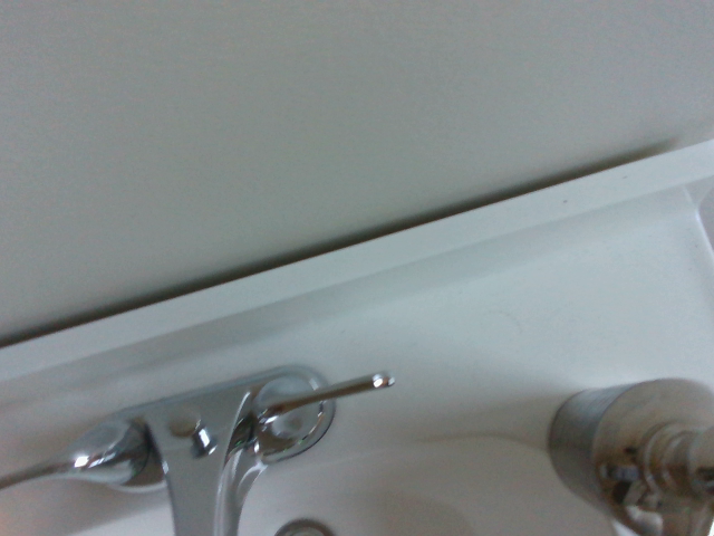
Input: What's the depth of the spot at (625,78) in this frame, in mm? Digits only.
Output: 258
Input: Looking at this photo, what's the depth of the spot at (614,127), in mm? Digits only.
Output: 296
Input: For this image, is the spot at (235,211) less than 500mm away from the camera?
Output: yes
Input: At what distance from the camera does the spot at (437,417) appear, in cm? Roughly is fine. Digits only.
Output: 37
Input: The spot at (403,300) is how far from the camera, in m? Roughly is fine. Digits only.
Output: 0.37
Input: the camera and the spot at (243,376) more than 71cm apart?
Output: no
